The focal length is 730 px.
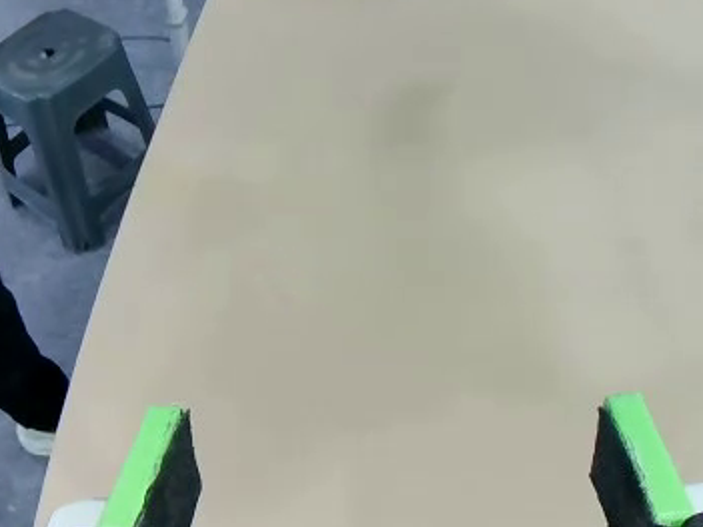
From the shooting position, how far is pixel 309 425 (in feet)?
1.491

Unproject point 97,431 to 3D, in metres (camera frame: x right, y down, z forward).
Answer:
(-0.165, 0.110, 0.445)

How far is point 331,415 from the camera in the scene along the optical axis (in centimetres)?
45.8

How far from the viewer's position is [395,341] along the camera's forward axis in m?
0.493

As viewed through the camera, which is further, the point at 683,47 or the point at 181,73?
the point at 683,47

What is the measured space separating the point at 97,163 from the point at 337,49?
3.932 ft

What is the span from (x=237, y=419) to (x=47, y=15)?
1.308 meters

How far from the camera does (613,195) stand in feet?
1.897

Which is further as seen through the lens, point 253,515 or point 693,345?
point 693,345

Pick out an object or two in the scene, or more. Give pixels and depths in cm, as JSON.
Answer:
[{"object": "black stool", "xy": [57, 117], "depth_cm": 133.9}]

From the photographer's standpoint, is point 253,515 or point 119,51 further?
point 119,51

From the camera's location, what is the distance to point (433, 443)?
449 mm

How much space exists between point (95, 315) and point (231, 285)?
10.1 centimetres

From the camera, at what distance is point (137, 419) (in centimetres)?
45.1

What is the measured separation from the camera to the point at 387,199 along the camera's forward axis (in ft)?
1.860

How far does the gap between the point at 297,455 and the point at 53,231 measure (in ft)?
4.629

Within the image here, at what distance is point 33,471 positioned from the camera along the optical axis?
4.261 feet

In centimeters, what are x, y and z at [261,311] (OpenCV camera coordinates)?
(-6.3, 3.4, 50.3)
